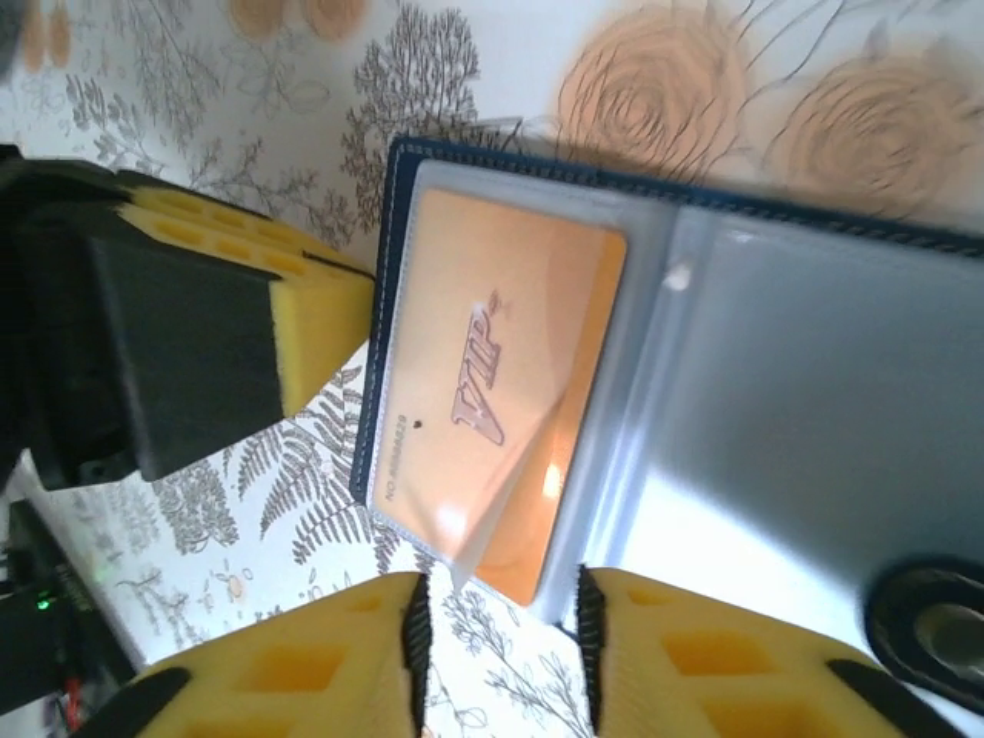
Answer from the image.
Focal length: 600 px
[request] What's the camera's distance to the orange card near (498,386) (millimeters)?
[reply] Roughly 134 millimeters.
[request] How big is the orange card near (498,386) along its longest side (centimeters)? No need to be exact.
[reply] Roughly 9 centimeters.
